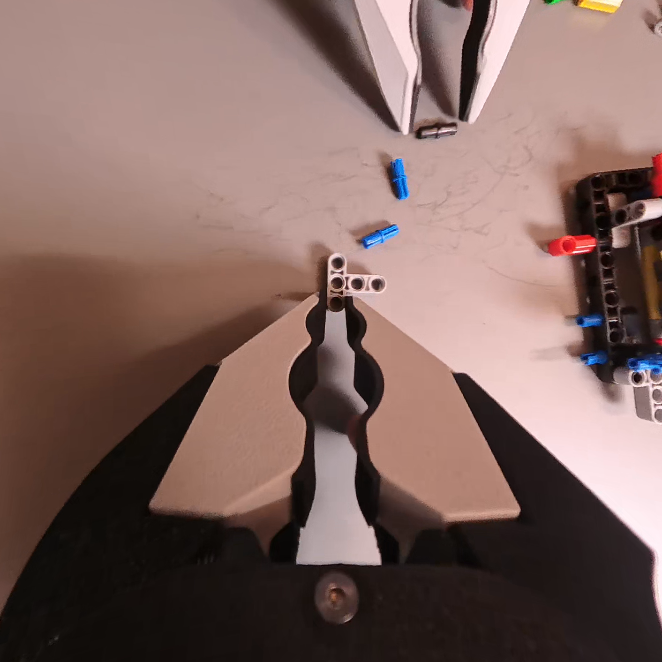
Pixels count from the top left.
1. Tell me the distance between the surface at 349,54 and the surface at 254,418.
Estimated: 159 millimetres.
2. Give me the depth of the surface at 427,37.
162 millimetres.
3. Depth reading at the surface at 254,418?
Maybe 81 millimetres.
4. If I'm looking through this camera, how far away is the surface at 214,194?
155 millimetres or so.
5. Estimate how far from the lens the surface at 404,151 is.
About 160 millimetres from the camera.
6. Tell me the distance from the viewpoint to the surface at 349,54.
It's about 160 millimetres away.
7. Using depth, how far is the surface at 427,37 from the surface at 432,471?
Approximately 180 millimetres.
